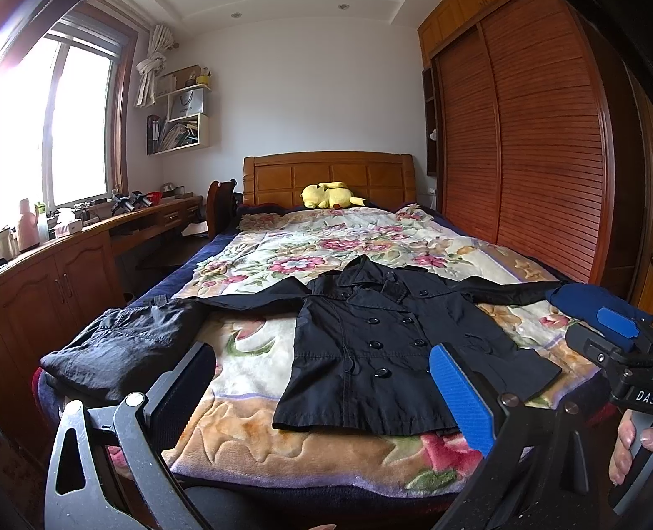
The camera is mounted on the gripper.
Q: I'd like the distance from the camera to the surface at (155,147).
A: 1.61 m
Q: If I'm looking through this camera, how far away is the surface at (412,150)?
A: 1.94 m
Q: How far is the surface at (198,227) from where the picture was taken?
A: 1.58 m
